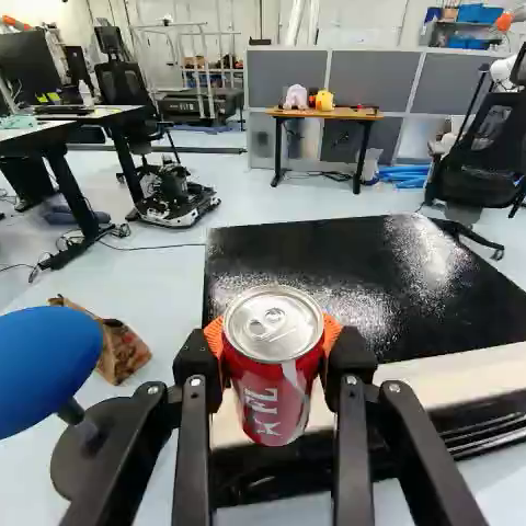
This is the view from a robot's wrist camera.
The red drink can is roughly 5.0 centimetres across.
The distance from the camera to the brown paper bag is 102.8 centimetres.
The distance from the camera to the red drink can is 14.3 centimetres.
